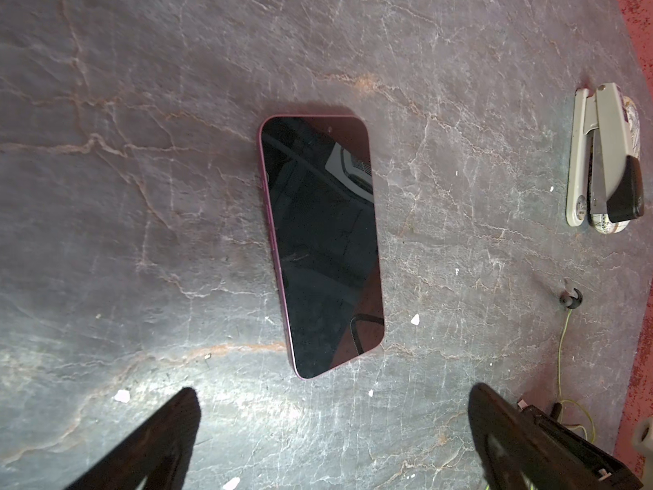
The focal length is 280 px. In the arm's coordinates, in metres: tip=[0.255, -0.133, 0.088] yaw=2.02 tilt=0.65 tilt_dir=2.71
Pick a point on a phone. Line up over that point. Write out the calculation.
Phone: pixel (316, 167)
Going straight down, the gripper lands at: (268, 326)
Offset right in the image ~ 0.026 m
Offset up in the image ~ 0.087 m
Image right, in the arm's axes = (cos(yaw), sin(yaw)) = (cos(2.02), sin(2.02)) = (-0.434, 0.901)
Image up, in the arm's axes = (-sin(yaw), cos(yaw)) = (-0.901, -0.434)
Move = offset right * image right + offset up * image up = 0.026 * (-0.434, 0.901) + 0.087 * (-0.901, -0.434) = (-0.090, -0.014) m
Target = tip + move = (0.255, -0.133) + (-0.090, -0.014) = (0.165, -0.147) m
Distance to move = sqrt((-0.090)**2 + (-0.014)**2) = 0.091 m
Lined up already (within 0.02 m)? 0.091 >= 0.02, so no
